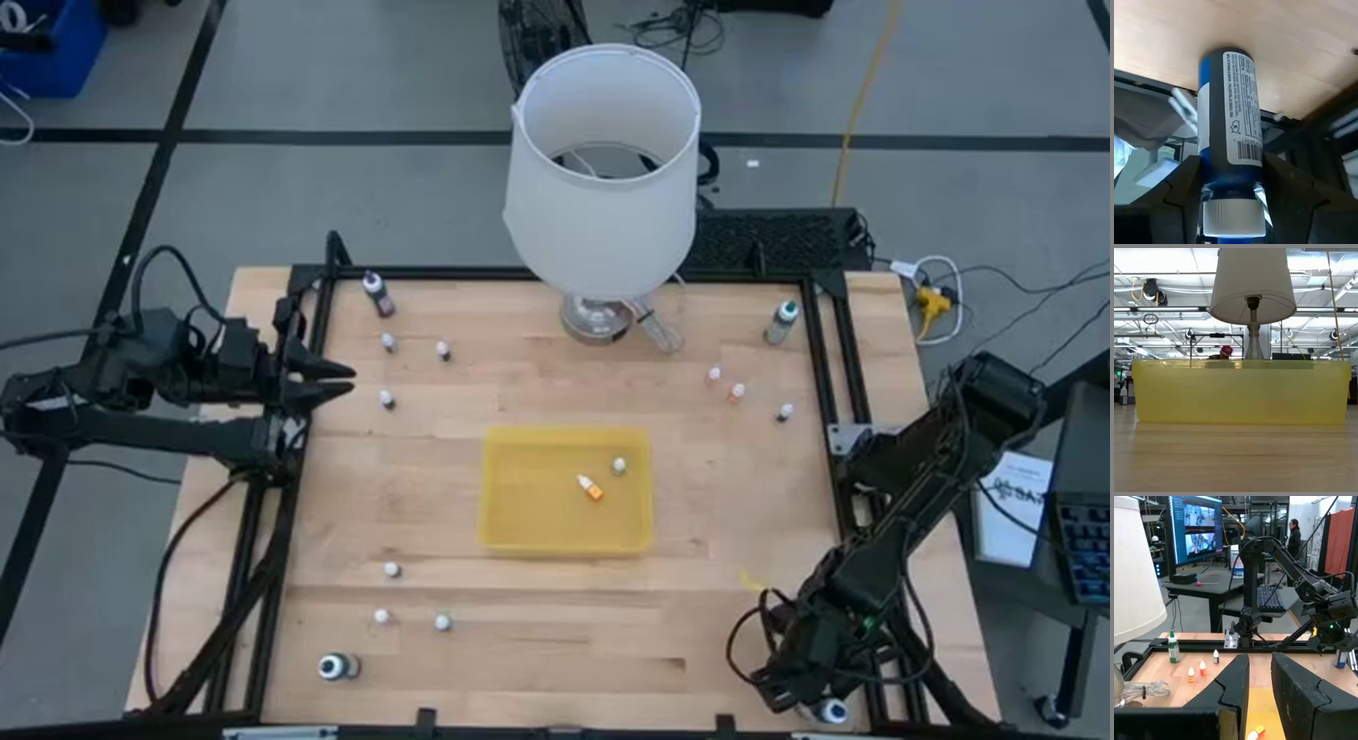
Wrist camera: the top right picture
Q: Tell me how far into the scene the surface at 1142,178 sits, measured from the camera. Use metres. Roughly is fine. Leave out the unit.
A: 0.69
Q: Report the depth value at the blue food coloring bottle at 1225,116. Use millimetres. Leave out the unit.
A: 105
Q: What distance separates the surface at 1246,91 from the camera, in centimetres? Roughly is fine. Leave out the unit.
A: 11
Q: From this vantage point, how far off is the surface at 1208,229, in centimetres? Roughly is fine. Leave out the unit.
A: 9
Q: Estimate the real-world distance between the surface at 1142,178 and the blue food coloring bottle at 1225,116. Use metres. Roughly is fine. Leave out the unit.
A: 0.68
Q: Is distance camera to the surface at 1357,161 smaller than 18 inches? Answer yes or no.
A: yes
